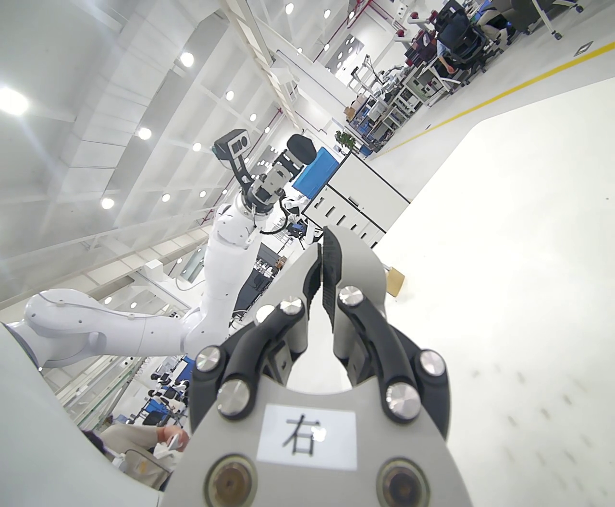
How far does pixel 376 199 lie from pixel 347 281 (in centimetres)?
213.7

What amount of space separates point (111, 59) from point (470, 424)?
4458 millimetres

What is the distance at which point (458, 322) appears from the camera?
26.5cm

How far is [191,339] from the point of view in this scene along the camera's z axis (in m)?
0.524

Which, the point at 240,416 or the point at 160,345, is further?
the point at 160,345

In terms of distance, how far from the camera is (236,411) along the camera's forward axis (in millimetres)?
61

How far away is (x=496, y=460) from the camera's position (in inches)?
5.79

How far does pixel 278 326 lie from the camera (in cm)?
8.4

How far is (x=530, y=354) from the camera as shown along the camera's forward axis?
177 mm

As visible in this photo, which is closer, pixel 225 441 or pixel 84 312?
pixel 225 441

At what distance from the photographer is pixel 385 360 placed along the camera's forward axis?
0.234 ft

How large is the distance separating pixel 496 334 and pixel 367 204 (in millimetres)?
1976

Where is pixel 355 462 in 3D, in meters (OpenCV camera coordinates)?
(0.012, 0.056, 0.052)

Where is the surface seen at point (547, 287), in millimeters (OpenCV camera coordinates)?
(229, 51, 199)

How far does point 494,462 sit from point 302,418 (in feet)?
0.681

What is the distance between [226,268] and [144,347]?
0.860 ft

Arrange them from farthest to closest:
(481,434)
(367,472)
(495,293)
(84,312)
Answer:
(84,312) > (495,293) > (481,434) > (367,472)

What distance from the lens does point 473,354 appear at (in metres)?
0.222

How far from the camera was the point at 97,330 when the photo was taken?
0.425 meters

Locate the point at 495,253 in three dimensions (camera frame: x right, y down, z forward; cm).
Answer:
(24.0, 2.4, 27.8)

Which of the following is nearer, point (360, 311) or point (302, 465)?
point (302, 465)

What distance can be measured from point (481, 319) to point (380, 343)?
24.1cm

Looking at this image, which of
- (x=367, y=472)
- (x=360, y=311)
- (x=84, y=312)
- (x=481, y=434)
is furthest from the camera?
(x=84, y=312)
